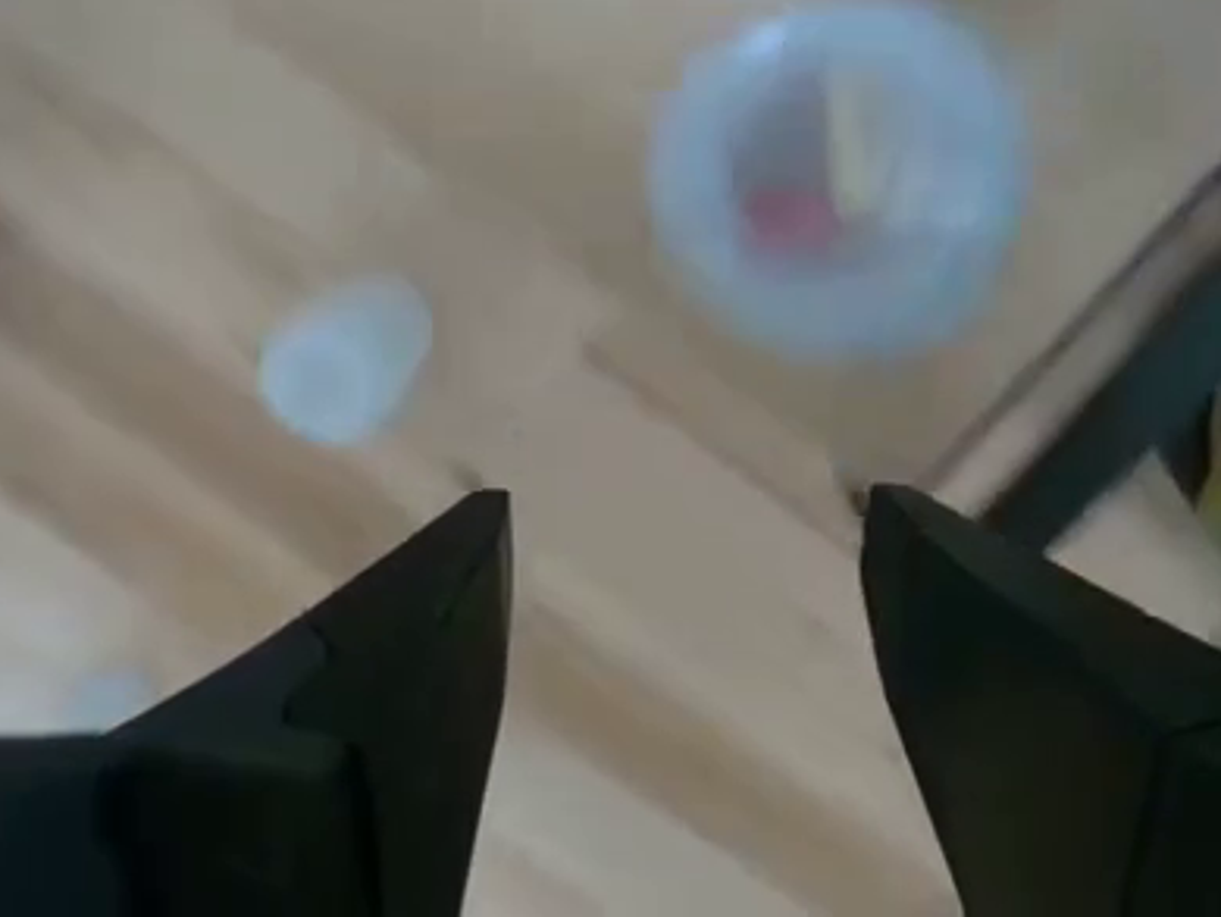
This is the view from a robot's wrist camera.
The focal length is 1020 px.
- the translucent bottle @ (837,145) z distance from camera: 290 mm
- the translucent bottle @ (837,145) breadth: 106 mm
